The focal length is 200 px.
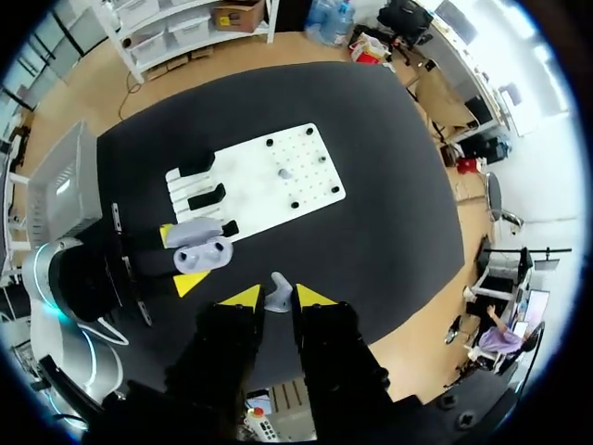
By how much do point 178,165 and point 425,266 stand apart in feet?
1.927

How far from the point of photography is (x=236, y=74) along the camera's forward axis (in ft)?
1.128

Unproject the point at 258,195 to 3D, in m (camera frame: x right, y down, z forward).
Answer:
(-0.045, -0.035, 0.326)

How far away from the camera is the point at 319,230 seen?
34.3cm

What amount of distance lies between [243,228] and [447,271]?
55.3 cm

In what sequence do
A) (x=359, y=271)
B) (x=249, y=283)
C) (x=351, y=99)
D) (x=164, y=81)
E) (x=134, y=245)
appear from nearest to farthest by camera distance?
(x=134, y=245) < (x=249, y=283) < (x=359, y=271) < (x=351, y=99) < (x=164, y=81)

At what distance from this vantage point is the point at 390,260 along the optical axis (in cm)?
36.2

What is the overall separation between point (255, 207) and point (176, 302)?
231 millimetres

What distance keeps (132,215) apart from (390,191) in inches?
20.79

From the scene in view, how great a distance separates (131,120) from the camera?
0.991 ft

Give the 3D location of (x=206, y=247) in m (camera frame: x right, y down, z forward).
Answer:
(-0.062, 0.025, 0.144)

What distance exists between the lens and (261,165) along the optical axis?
0.331m

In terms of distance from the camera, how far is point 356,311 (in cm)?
34.4

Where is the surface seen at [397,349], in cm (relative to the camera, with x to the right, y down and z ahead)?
(89.8, 106.6, 110.7)

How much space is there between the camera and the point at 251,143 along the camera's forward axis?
1.085 feet

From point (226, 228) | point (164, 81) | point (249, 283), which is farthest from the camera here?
point (164, 81)

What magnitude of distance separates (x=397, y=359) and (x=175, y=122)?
1.977m

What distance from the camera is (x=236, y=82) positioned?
34.2 centimetres

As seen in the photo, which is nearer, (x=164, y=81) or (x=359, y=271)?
(x=359, y=271)

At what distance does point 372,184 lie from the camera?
1.202 feet

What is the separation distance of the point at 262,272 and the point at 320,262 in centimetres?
10.3

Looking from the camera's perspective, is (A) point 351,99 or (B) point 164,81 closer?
(A) point 351,99

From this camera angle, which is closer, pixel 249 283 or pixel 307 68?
pixel 249 283
